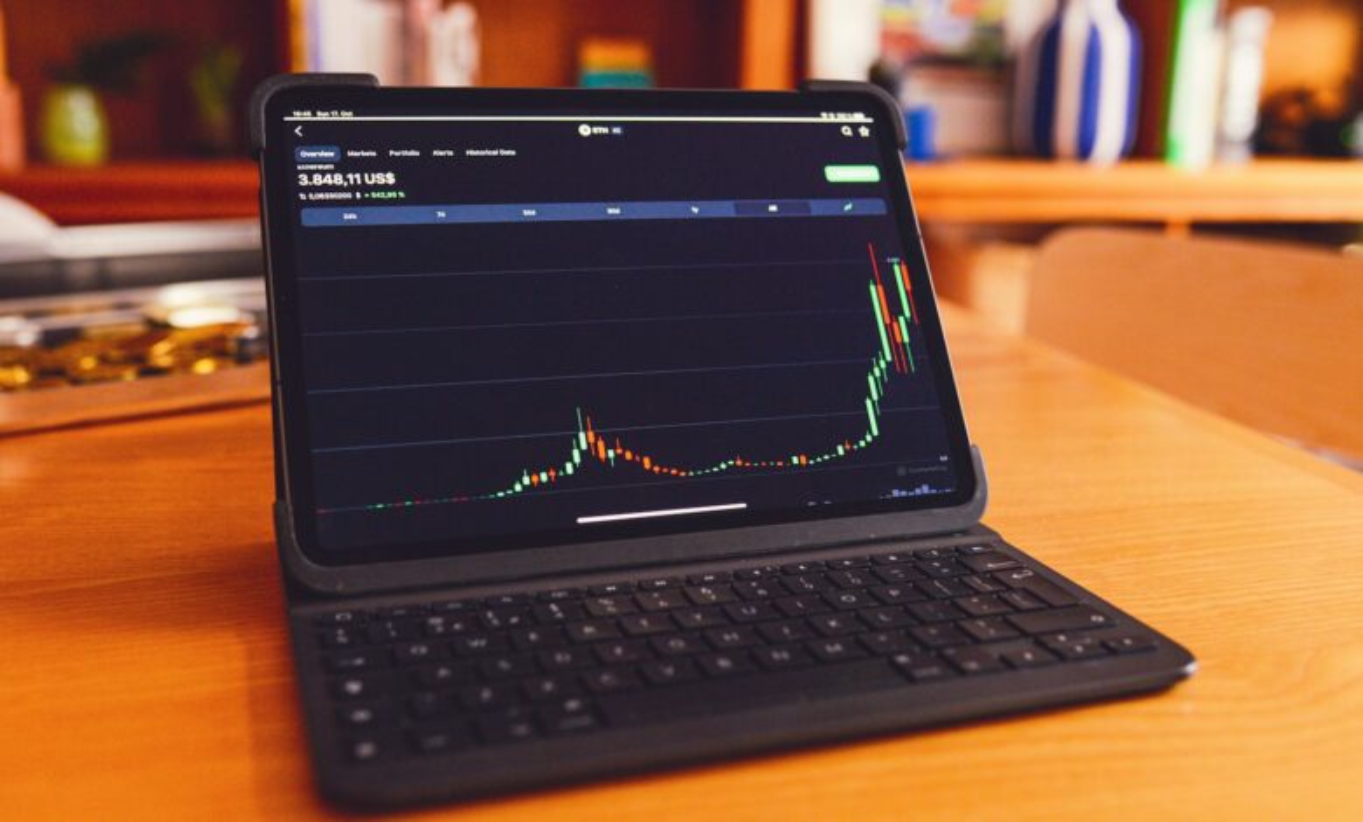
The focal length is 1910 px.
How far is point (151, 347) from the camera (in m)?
0.879
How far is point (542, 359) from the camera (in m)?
0.639
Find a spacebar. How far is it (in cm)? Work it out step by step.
Position in the image: (750, 691)
Opposite edges: (603, 709), (897, 674)
Size in pixels = √((897 - 603)² + (709 - 674)²) = 296 px
Real size ≈ 8.2 cm
Depth = focal length × real size / size in pixels = 1910 × 8.2 / 296 = 52.9 cm
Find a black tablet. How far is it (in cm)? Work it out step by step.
Position in the image: (598, 327)
Opposite edges: (273, 306), (944, 348)
Size in pixels = √((944 - 273)² + (348 - 306)²) = 672 px
Real size ≈ 22.8 cm
Depth = focal length × real size / size in pixels = 1910 × 22.8 / 672 = 64.8 cm
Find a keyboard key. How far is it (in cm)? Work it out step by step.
Position in the image: (1059, 619)
Opposite edges: (1010, 621), (1110, 618)
Size in pixels = √((1110 - 1010)² + (621 - 618)²) = 100 px
Real size ≈ 3.0 cm
Depth = focal length × real size / size in pixels = 1910 × 3.0 / 100 = 57.3 cm
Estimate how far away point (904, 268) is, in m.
0.690
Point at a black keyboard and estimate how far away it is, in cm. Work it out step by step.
Position in the image: (689, 642)
Opposite edges: (332, 684), (1150, 635)
Size in pixels = √((1150 - 332)² + (684 - 635)²) = 819 px
Real size ≈ 23.7 cm
Depth = focal length × real size / size in pixels = 1910 × 23.7 / 819 = 55.3 cm
